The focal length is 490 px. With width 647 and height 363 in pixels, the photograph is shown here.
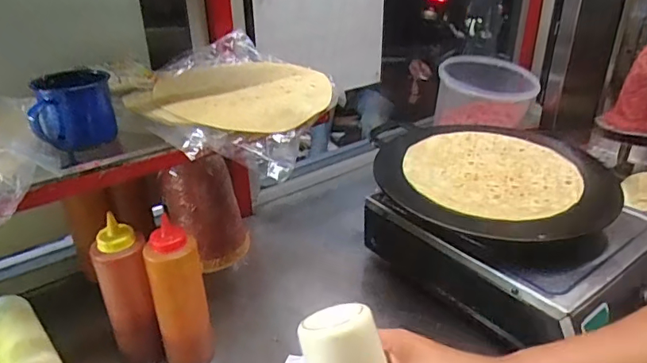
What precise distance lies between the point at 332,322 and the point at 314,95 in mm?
316

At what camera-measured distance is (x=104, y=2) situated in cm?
71.9

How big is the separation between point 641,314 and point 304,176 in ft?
2.32

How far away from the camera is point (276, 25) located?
3.022 feet

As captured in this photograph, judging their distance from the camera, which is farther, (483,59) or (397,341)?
(483,59)

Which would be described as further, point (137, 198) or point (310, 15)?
point (310, 15)

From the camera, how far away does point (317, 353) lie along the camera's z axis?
1.156ft

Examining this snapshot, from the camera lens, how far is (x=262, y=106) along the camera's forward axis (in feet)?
1.83

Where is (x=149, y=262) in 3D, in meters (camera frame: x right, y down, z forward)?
(-0.193, 0.090, 0.541)

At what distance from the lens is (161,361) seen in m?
0.63

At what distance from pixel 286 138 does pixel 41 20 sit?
0.49 m

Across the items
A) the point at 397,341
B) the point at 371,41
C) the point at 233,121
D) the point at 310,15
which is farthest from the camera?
the point at 371,41

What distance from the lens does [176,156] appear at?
0.51 meters

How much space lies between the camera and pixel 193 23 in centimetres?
78.2

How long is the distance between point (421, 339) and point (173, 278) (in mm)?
291

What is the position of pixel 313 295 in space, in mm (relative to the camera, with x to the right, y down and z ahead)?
(-16, 178, 761)

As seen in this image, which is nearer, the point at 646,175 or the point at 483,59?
the point at 646,175

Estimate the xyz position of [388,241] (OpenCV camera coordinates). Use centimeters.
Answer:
(9.9, 9.2, 74.1)

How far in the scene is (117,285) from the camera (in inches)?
22.08

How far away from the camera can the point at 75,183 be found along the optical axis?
1.539 feet

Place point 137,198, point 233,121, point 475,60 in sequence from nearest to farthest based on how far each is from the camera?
point 233,121 → point 137,198 → point 475,60

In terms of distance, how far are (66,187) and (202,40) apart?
0.42 m

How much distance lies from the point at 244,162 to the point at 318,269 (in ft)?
1.14
